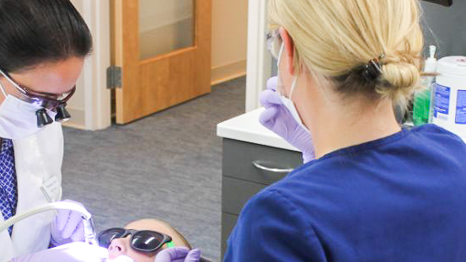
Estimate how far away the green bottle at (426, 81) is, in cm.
241.8
